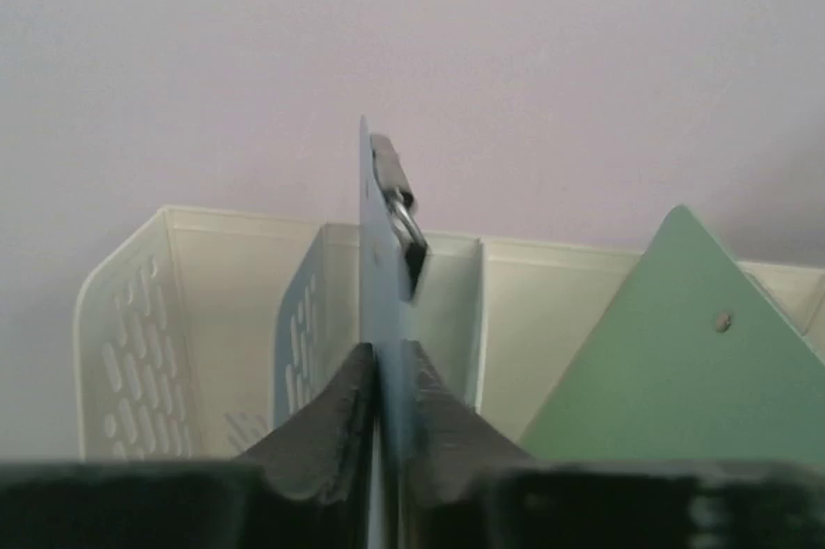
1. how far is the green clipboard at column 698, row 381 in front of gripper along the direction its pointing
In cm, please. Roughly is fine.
Estimated 4cm.
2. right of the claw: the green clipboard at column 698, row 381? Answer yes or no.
Yes
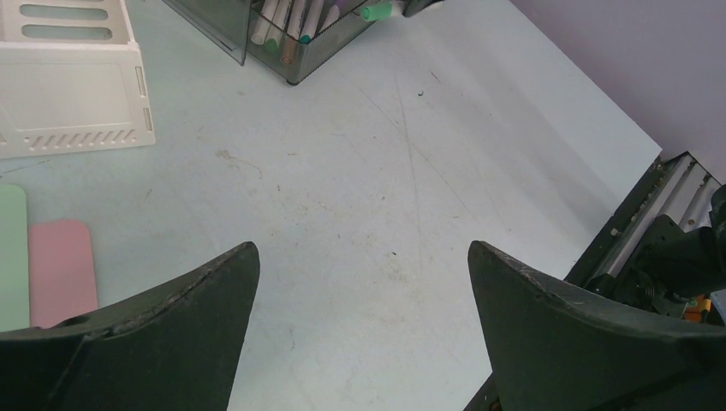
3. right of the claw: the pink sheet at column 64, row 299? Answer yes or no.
No
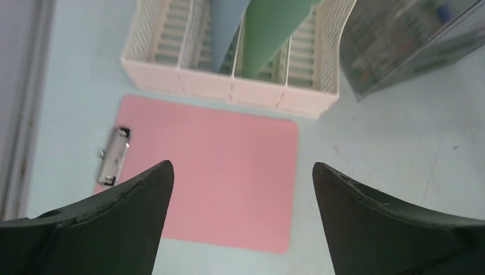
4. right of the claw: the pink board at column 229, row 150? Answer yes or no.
No
